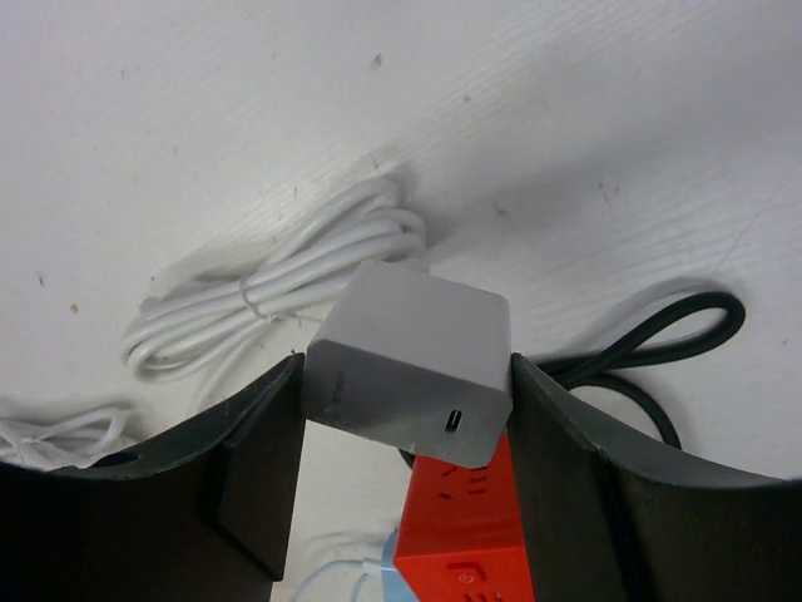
Can I get the width of the white plug in millimetres? -> 51 millimeters
Camera-to-red socket range in millimetres? -> 196 millimeters
What's the 3D distance the white plug at pixel column 414, row 336 to the red socket at pixel column 464, row 527 in millimetres? -> 104 millimeters
